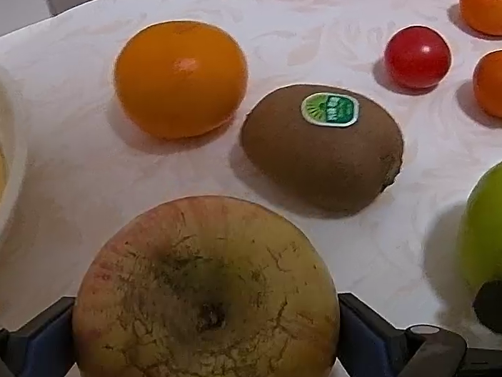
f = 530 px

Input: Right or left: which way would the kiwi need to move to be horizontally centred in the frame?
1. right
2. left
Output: 2.
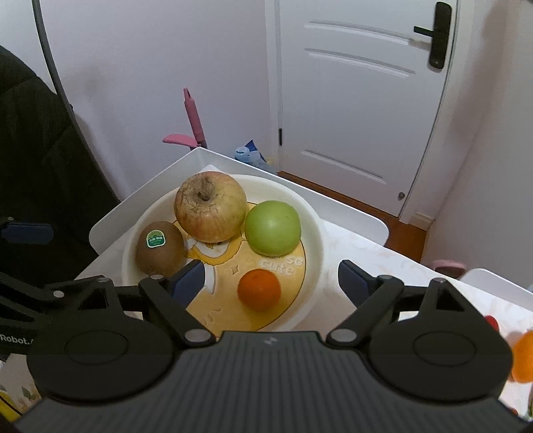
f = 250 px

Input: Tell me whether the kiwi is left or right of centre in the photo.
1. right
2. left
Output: 2.
